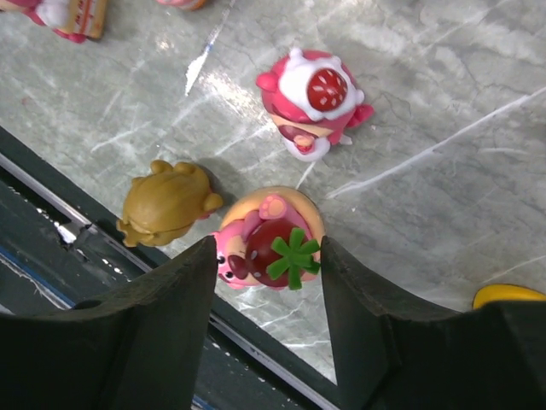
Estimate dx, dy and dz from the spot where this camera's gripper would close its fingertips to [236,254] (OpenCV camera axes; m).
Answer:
(-0.015, 0.006, 0.011)

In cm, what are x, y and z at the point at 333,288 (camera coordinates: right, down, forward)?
(1.7, 2.6, 10.3)

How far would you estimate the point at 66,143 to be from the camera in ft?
0.72

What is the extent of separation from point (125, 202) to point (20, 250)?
170 mm

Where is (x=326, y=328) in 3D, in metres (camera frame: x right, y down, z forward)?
(0.030, 0.080, 0.214)

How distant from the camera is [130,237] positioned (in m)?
0.16

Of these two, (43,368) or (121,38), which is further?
(121,38)

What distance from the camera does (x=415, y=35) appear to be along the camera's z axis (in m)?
0.15

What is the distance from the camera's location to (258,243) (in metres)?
0.14

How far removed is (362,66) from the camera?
15.7 centimetres

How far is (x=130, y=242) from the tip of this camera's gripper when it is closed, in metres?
0.07

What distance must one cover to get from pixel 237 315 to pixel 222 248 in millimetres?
89

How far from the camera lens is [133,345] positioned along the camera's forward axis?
0.206 ft

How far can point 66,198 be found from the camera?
242 millimetres

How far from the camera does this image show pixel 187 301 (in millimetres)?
98

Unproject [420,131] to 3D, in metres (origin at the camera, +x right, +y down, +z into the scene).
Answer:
(0.067, -0.035, 0.160)

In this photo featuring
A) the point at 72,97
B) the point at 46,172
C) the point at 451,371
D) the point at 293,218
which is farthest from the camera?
the point at 46,172

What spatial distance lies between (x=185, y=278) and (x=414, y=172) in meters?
0.12

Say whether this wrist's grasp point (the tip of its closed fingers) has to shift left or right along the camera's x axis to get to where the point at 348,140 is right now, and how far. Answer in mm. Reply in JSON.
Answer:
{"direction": "right", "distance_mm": 40}

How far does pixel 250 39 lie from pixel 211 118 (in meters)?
0.05

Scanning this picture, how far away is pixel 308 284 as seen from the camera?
8.10 inches

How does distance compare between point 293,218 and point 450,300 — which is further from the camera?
point 450,300

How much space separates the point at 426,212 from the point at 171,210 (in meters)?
0.13

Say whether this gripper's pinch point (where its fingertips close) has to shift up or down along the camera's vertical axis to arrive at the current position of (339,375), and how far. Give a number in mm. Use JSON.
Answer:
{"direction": "down", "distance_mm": 29}

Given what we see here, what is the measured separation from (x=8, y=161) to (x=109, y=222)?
0.09 meters

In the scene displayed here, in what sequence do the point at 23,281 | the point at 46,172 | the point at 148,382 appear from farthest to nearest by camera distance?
1. the point at 23,281
2. the point at 46,172
3. the point at 148,382
